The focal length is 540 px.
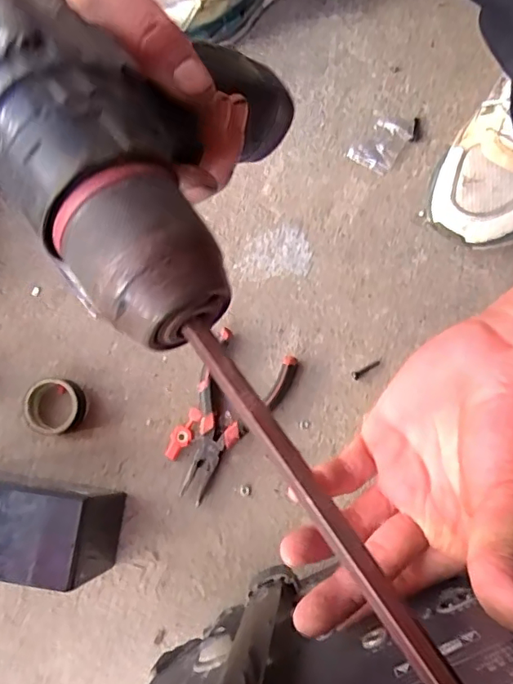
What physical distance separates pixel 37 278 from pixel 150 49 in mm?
360

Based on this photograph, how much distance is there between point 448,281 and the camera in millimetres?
483

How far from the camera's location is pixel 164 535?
1.507ft

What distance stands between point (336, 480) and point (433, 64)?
1.408 ft

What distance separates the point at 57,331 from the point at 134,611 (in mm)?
252

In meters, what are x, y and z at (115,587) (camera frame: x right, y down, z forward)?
(-0.117, 0.205, 0.454)

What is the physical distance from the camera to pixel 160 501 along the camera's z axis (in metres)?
0.469

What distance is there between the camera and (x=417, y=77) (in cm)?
51.3

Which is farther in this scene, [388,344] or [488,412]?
[388,344]

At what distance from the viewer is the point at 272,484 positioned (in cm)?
46.7

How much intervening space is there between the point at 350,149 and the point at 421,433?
33.3 cm

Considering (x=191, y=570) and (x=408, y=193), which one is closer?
(x=191, y=570)

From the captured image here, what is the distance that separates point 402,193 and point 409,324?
0.123m

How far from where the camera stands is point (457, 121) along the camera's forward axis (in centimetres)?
50.5

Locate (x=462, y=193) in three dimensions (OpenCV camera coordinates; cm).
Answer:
(16.9, -12.1, 44.5)

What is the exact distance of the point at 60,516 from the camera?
1.244 feet

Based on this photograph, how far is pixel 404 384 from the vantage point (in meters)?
0.271

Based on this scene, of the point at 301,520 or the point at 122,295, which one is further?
the point at 301,520

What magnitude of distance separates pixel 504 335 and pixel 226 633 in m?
0.242

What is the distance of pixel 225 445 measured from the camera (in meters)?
0.464

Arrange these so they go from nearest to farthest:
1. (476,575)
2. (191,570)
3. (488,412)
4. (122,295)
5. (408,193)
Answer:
(122,295)
(476,575)
(488,412)
(191,570)
(408,193)

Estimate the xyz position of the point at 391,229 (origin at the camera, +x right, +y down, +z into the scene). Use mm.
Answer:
(123, -102, 496)

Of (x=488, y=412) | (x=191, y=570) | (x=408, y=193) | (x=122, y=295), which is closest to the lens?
(x=122, y=295)
